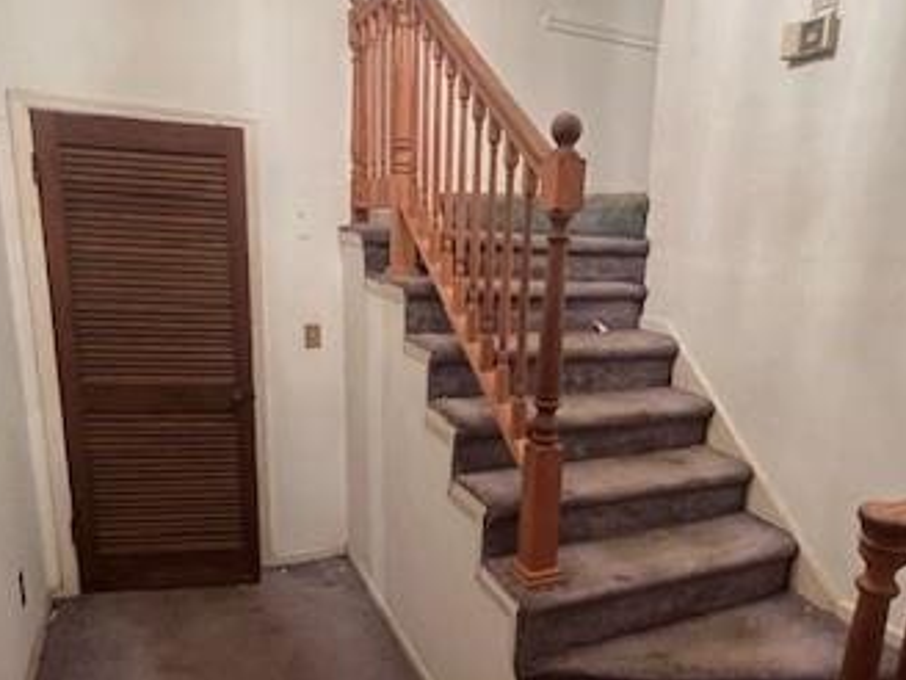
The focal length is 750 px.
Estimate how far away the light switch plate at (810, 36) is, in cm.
226.0
